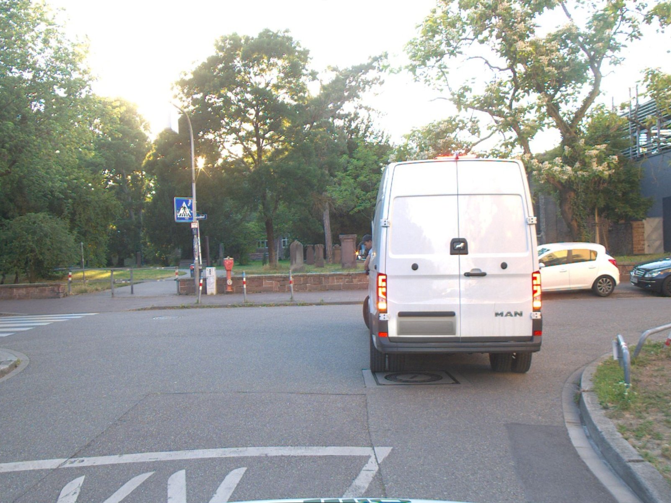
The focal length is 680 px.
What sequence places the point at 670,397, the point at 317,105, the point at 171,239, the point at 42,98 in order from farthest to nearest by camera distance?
the point at 171,239 > the point at 317,105 > the point at 42,98 > the point at 670,397

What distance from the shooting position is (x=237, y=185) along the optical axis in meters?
41.4

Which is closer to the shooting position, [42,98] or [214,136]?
[42,98]

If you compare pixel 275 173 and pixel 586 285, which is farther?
pixel 275 173

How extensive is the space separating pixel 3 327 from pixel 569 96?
21.1 metres

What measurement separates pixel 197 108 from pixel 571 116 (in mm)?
22324

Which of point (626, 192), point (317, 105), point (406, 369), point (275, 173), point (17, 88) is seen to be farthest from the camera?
point (317, 105)

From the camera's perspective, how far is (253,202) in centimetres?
3988

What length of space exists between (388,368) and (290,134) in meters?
39.3

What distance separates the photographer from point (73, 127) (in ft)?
94.2

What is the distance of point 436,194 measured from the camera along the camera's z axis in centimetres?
782

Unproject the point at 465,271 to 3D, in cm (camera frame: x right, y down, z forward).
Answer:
(148, 22, 772)

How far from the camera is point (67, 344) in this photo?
13.1 m

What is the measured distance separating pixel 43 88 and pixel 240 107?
1468 centimetres

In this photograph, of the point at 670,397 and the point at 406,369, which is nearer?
the point at 670,397

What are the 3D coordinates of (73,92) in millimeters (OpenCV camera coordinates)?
(-11572, -6693, 29602)

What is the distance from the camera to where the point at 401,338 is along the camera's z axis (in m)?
7.81

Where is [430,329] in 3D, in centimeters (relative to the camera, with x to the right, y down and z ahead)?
(109, 85, 778)

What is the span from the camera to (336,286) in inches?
955

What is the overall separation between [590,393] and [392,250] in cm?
253

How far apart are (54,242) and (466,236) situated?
72.9 ft

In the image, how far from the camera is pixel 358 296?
72.4 ft

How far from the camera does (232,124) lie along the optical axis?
40.2 meters
